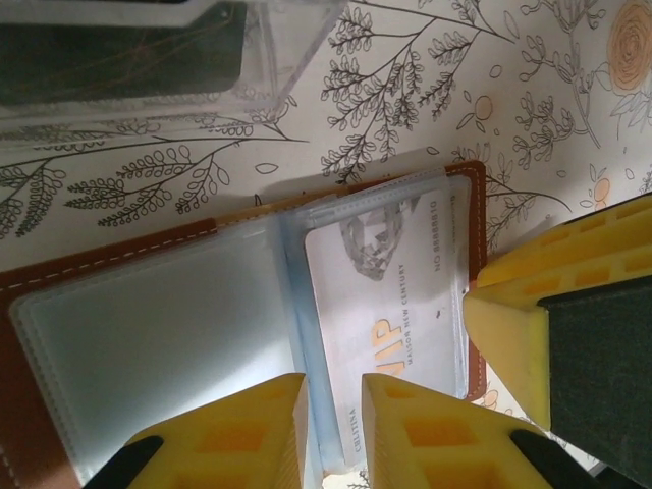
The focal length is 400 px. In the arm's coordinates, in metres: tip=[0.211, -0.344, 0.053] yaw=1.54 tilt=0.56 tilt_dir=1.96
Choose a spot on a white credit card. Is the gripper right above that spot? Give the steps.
White credit card: pixel (381, 264)
Where the gripper would land: (292, 346)
Offset right in the image ≈ 0.030 m
Offset up in the image ≈ 0.020 m
Image right, in the arm's axes = (cos(yaw), sin(yaw)) = (cos(1.54), sin(1.54)) = (0.031, 1.000)
Image up, in the arm's axes = (-sin(yaw), cos(yaw)) = (-1.000, 0.031)
Move = offset right * image right + offset up * image up = 0.030 * (0.031, 1.000) + 0.020 * (-1.000, 0.031) = (-0.019, 0.031) m
Goal = tip + move = (0.211, -0.344) + (-0.019, 0.031) = (0.192, -0.313) m
Length of the move = sqrt((-0.019)^2 + 0.031^2) = 0.036 m
Lined up (within 0.02 m)? 0.036 >= 0.02, so no
